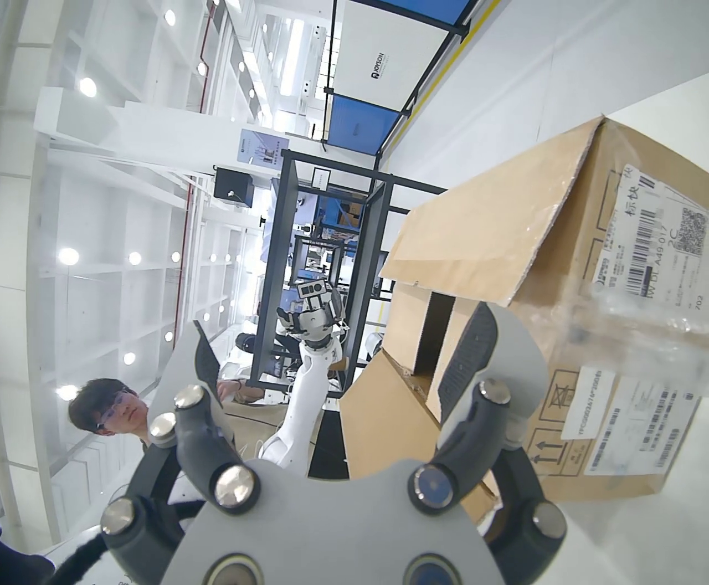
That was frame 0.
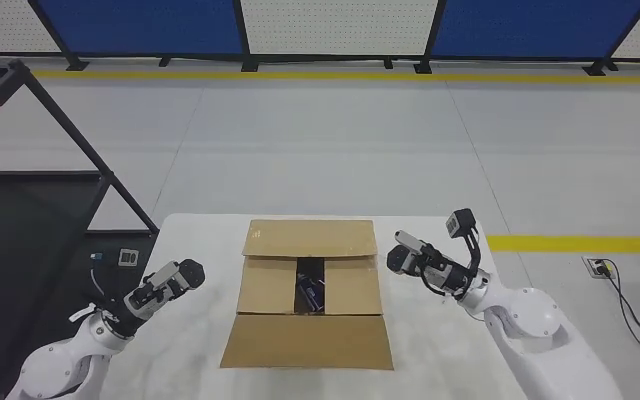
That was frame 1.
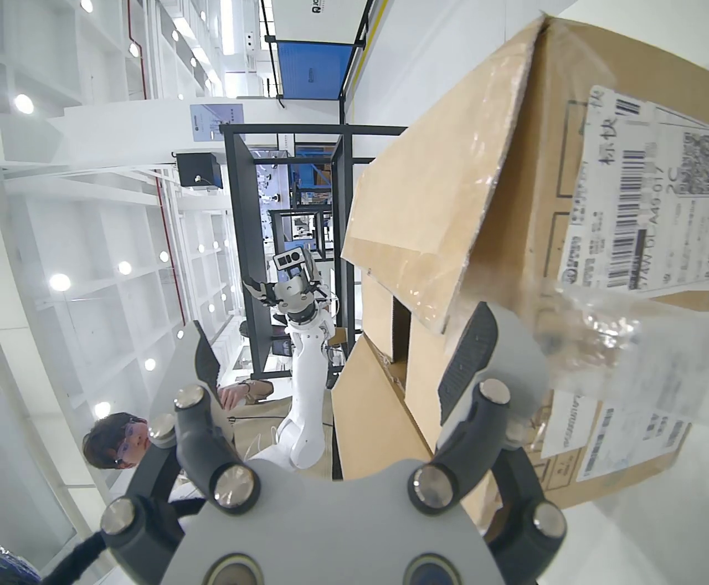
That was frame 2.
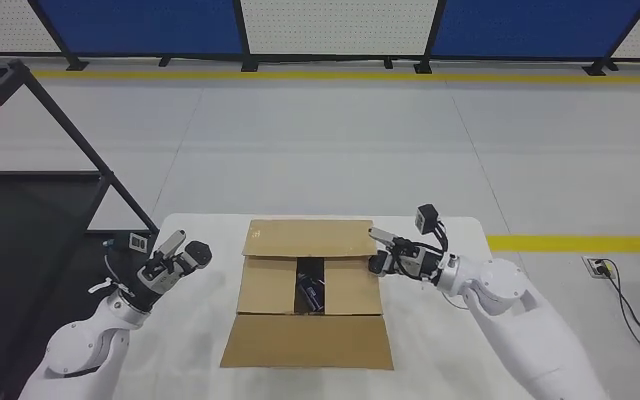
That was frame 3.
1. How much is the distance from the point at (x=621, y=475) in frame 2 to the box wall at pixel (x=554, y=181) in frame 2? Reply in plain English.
The direct distance between the point at (x=621, y=475) in frame 2 and the box wall at pixel (x=554, y=181) in frame 2 works out to 0.19 metres.
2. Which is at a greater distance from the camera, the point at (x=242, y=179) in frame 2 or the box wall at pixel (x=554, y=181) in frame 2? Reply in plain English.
Between the point at (x=242, y=179) in frame 2 and the box wall at pixel (x=554, y=181) in frame 2, the more distant from the lens is the point at (x=242, y=179) in frame 2.
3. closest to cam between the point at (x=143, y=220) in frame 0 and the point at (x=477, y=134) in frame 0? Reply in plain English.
Between the point at (x=143, y=220) in frame 0 and the point at (x=477, y=134) in frame 0, the one closer to the camera is the point at (x=477, y=134) in frame 0.
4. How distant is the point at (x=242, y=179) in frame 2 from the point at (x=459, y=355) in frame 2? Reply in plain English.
The distance of the point at (x=459, y=355) in frame 2 from the point at (x=242, y=179) in frame 2 is about 0.90 metres.
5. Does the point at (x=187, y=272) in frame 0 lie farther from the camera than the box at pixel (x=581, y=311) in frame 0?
yes
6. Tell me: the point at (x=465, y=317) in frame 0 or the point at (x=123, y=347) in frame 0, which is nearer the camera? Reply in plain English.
Of the two, the point at (x=465, y=317) in frame 0 and the point at (x=123, y=347) in frame 0, the one nearest the camera is the point at (x=465, y=317) in frame 0.
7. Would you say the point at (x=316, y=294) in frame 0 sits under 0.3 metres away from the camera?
no
